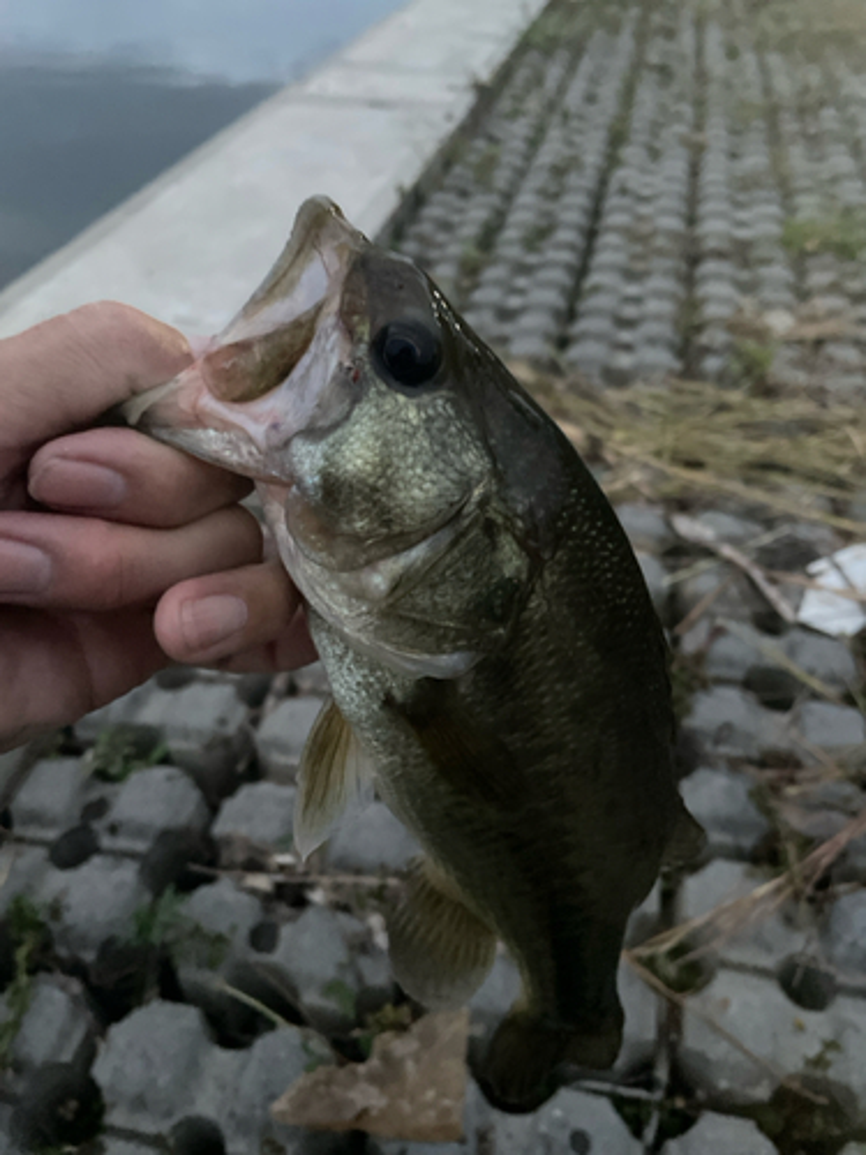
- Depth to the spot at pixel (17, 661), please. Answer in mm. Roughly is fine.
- Its depth is about 586 mm.
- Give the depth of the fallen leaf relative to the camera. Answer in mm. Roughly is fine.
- I'd estimate 645 mm.
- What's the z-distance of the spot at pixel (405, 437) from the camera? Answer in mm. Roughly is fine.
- Estimated at 484 mm.
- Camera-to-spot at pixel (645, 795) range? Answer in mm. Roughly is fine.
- Depth: 538 mm.
